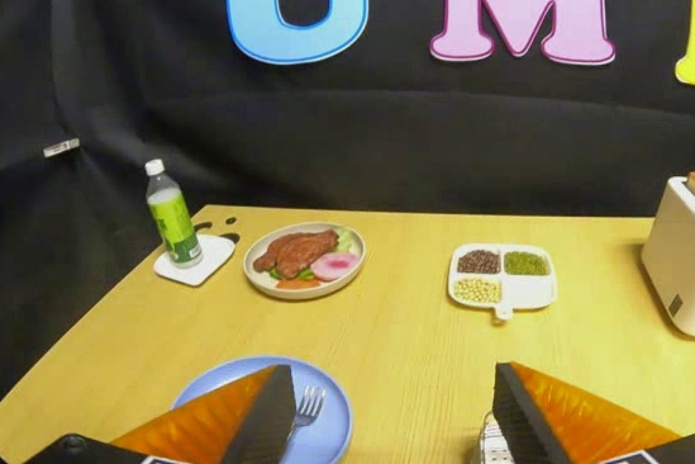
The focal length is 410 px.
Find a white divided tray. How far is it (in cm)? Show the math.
Location: (525, 289)
Edges: (447, 282), (556, 282)
Apparent size = 556 − 447 = 109 px
True size ≈ 16.4 cm
Distance = focal length × true size ÷ apparent size = 410 × 16.4 ÷ 109 = 61.7 cm
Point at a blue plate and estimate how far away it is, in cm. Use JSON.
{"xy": [318, 444], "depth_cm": 35.2}
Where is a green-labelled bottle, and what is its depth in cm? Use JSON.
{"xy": [166, 203], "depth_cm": 62.8}
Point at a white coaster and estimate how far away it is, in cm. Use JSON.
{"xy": [217, 247], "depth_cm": 74.3}
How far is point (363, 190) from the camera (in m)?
0.89
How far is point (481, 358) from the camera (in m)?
0.47
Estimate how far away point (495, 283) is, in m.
0.58
